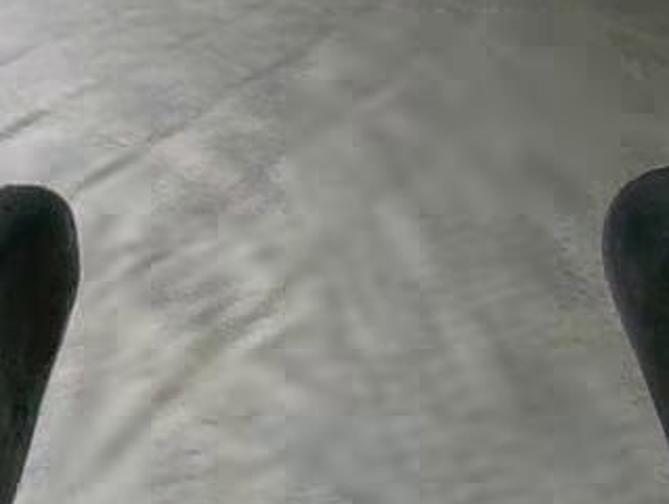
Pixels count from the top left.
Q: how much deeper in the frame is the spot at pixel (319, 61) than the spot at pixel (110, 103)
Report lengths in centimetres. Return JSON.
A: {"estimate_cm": 13.4}
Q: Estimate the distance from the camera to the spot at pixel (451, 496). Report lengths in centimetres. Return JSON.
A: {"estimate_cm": 51.3}
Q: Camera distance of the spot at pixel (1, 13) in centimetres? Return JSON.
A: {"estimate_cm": 85.9}
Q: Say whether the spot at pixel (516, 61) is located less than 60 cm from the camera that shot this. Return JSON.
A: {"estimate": false}
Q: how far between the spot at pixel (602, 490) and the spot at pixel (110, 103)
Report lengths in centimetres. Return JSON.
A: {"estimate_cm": 51.2}
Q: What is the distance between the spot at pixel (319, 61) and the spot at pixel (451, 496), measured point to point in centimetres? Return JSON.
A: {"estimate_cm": 52.2}
